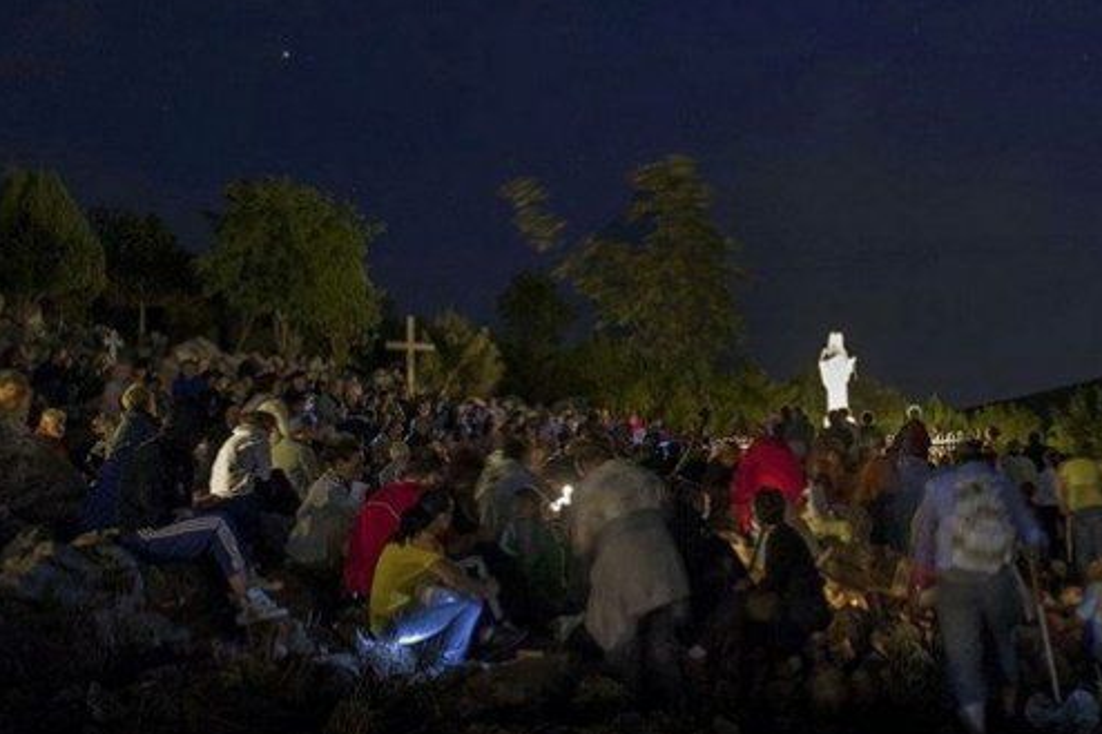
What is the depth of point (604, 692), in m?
8.875
